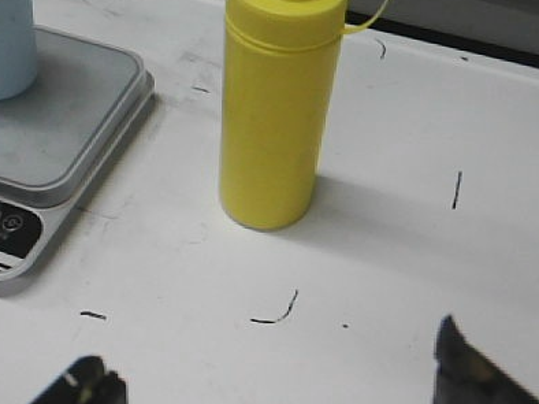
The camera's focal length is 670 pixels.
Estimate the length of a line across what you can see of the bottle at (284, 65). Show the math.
True size ~ 5.8 cm
Opposite edges: (225, 62), (334, 69)
Size in the image = sqrt((334 - 225)**2 + (69 - 62)**2) = 109 px
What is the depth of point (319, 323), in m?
0.407
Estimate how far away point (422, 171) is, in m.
0.493
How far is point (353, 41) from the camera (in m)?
0.586
